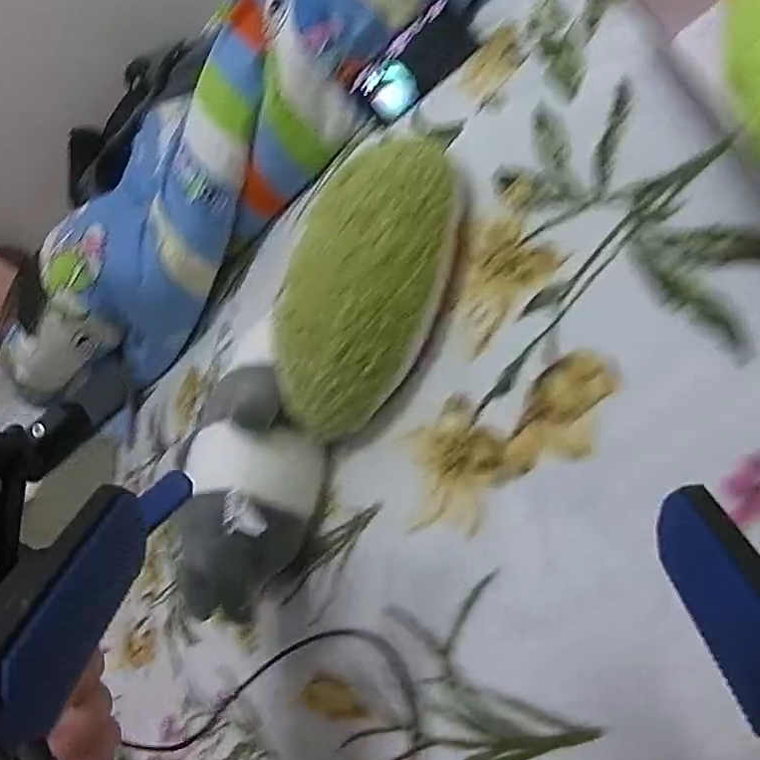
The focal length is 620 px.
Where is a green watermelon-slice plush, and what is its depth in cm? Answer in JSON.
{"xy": [372, 284], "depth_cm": 40.3}
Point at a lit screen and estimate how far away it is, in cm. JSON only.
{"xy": [401, 79], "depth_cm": 64.4}
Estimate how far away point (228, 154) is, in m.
0.749
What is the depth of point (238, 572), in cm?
38.8
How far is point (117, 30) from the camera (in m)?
1.131
